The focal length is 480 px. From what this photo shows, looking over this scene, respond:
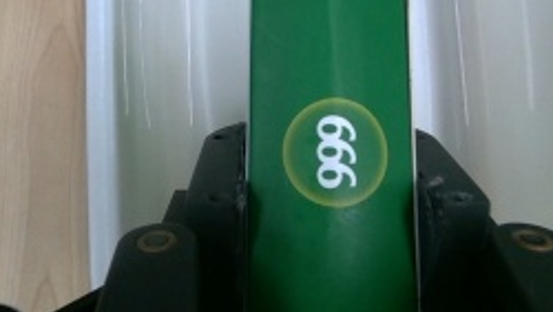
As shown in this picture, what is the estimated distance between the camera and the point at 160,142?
24.3cm

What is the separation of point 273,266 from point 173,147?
0.570 feet

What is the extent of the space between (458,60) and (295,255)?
218mm

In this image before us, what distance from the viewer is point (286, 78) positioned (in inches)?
3.21

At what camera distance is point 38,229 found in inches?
9.35

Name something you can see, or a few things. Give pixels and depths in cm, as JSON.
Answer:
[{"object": "box", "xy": [332, 149], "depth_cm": 7.9}]

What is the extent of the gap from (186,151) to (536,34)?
0.654 feet

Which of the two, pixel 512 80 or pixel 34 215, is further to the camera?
pixel 512 80

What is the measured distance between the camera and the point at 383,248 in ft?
0.257

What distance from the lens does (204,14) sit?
249 millimetres

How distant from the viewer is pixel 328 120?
0.261 feet

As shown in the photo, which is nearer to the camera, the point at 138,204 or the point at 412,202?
the point at 412,202

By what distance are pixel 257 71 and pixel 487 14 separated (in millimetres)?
225

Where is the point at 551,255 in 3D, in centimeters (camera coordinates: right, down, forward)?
(4.0, 1.4, 7.0)

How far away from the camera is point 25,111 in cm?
24.1

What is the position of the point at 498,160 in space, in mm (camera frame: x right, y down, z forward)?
(119, 2, 257)

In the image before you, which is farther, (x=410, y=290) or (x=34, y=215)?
(x=34, y=215)

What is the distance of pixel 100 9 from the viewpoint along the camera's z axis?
123 millimetres
